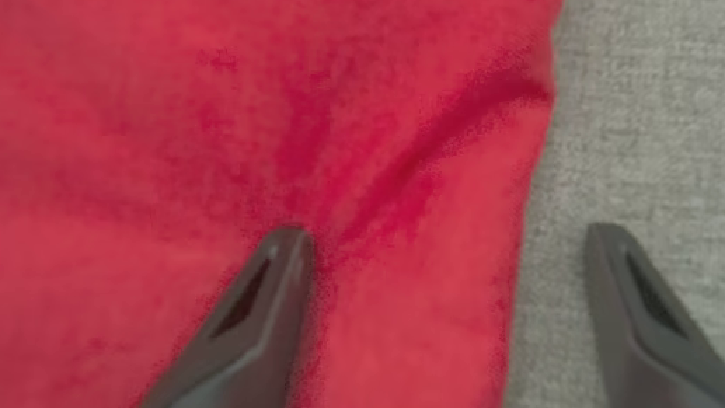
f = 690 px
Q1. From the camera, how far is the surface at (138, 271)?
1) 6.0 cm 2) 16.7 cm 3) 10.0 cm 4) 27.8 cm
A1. 3) 10.0 cm

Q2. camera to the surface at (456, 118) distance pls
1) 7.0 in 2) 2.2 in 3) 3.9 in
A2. 3) 3.9 in

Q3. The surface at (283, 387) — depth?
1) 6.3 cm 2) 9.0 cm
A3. 2) 9.0 cm

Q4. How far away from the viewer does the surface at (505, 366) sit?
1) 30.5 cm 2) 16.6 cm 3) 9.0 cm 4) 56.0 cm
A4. 3) 9.0 cm

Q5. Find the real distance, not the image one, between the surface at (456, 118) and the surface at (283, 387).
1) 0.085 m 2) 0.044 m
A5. 2) 0.044 m

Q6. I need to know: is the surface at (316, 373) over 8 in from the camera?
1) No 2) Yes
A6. 1) No

